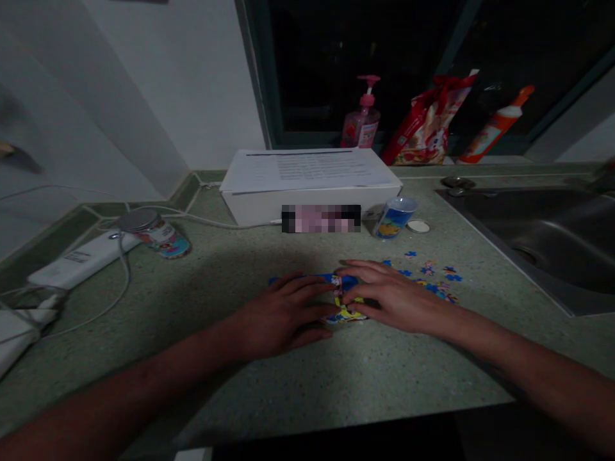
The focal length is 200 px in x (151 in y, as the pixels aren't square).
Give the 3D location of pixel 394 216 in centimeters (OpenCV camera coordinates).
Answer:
(15.6, -3.3, 34.5)

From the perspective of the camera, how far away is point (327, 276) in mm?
355

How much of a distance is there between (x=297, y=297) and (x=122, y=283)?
0.313m

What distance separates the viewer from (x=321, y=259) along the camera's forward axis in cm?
38.3

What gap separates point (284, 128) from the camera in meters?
0.607

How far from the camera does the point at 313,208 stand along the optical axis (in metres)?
0.427

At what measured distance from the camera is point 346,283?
344mm

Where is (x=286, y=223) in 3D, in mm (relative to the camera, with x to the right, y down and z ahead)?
(-44, -18, 429)

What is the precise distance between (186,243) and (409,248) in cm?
44.9

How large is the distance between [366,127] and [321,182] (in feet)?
0.897

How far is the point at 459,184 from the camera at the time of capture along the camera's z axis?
525mm

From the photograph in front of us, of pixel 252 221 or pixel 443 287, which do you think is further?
pixel 252 221

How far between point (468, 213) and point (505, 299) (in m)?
0.294

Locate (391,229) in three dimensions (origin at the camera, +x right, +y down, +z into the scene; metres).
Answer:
(0.165, -0.003, 0.379)

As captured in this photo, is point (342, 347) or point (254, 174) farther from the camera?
point (254, 174)

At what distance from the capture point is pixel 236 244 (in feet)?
1.379

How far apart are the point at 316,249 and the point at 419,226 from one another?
25.0 cm

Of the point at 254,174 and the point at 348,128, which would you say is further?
the point at 348,128

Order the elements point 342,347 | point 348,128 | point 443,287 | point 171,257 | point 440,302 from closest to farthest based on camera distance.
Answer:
1. point 440,302
2. point 342,347
3. point 443,287
4. point 171,257
5. point 348,128

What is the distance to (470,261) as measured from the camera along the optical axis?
37.2 centimetres

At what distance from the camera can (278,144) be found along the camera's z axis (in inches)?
24.23

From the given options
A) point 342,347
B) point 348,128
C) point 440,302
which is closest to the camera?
point 440,302

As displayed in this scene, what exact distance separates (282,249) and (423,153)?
0.508 m
